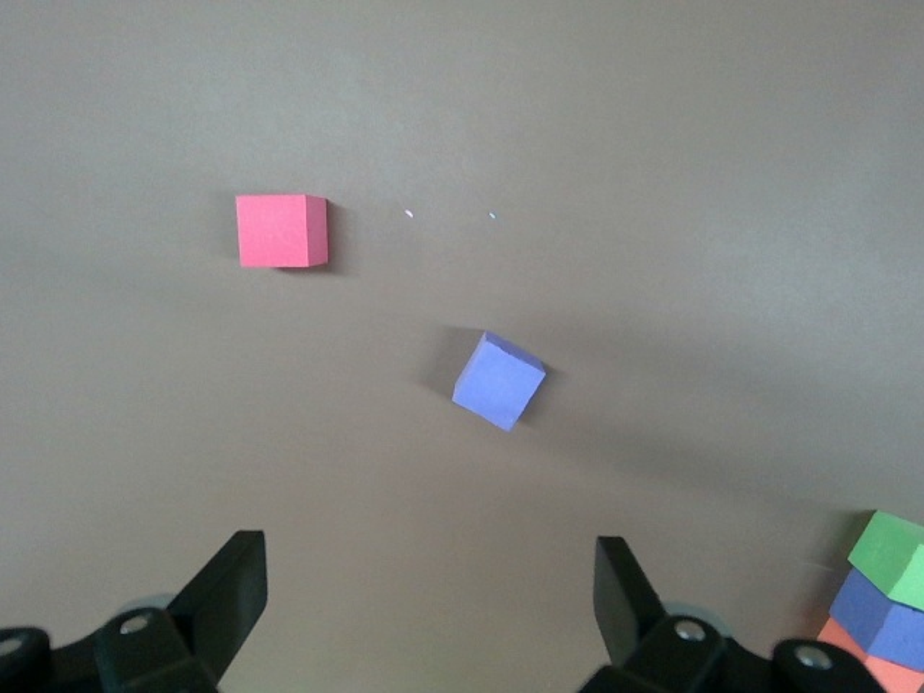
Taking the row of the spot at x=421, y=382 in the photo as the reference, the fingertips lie below it.
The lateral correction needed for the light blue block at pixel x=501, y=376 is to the right.
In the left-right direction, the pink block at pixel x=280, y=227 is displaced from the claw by 14.4 cm to the left.
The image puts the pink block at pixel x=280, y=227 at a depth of 46.3 cm.
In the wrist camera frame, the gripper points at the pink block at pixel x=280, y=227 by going up.
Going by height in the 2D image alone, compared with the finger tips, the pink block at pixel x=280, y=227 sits higher.
